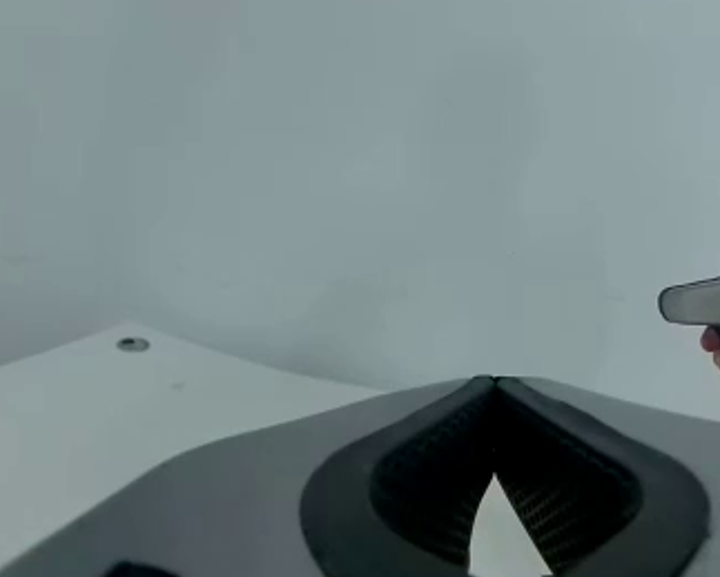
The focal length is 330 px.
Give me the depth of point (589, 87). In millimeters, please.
About 544mm.
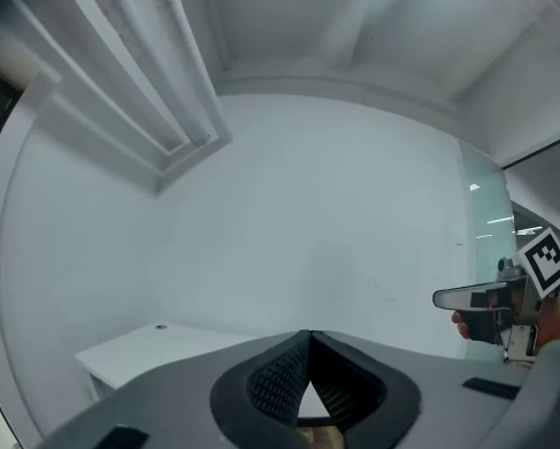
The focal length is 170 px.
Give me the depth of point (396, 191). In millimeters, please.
About 1058mm.
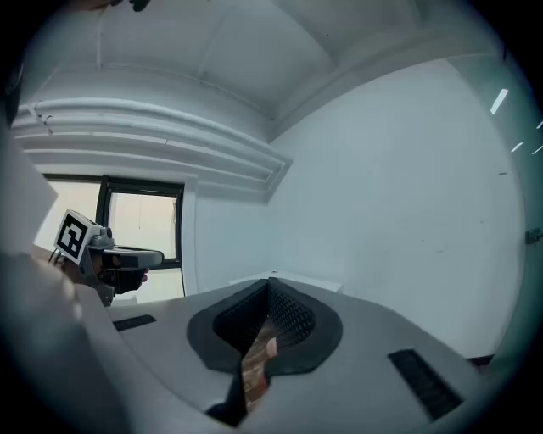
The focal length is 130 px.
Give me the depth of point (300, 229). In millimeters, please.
About 1320mm.
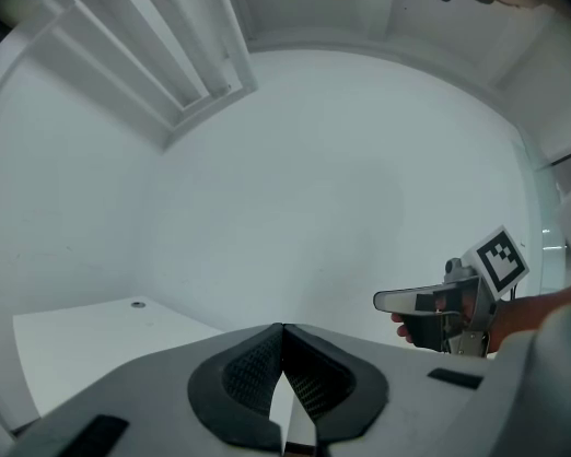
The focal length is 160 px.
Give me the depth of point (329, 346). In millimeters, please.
About 69mm.
